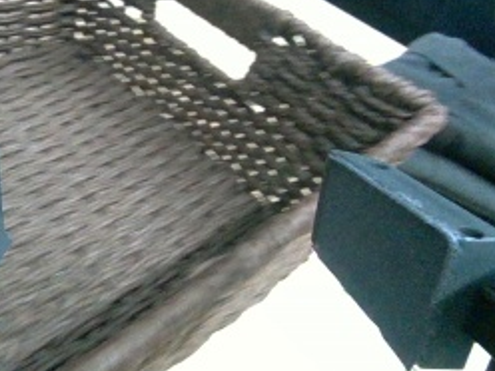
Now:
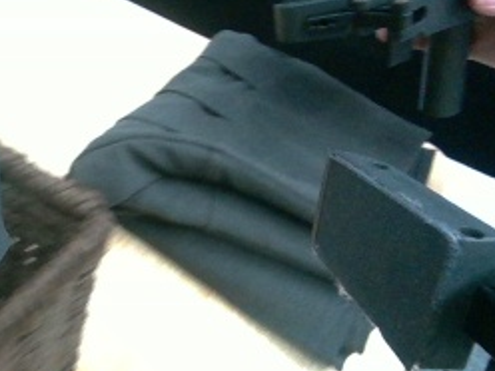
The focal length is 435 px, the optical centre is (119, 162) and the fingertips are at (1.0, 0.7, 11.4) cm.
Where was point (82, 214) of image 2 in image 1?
[419, 106]
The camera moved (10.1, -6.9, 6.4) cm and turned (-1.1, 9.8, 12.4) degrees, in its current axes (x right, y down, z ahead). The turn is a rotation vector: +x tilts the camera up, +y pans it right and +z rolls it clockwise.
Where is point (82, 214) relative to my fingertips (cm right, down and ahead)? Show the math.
In image 1: (419, 106)
Lens distortion: small
Corrected for the turn = (419, 106) rotated by (1.1, -9.8, -12.4) degrees = (304, 53)
Shift in x = 304 - 82 = 222 px
Pixels from centre = 304 - 119 = 185 px
Depth = (focal length * move right - pixels from centre * move ahead) / shift = (435 * 10.1 - 185 * 6.4) / 222 = (4393.5 - 1184) / 222 = 3209.5 / 222 = 14.5 cm
Right of the camera = (x - centre x) * depth / focal length = (82 - 119) * 14.5 / 435 = -1.2 cm
Down from the camera = (y - centre y) * depth / focal length = (214 - 162) * 14.5 / 435 = 1.7 cm
From the fingertips = (right, down, depth) - fingertips = (-1.2, 1.7, 14.5) - (1.0, 0.7, 11.4) = (-2.2, 1.0, 3.1) cm
Would the fingertips close on that exact spot? no
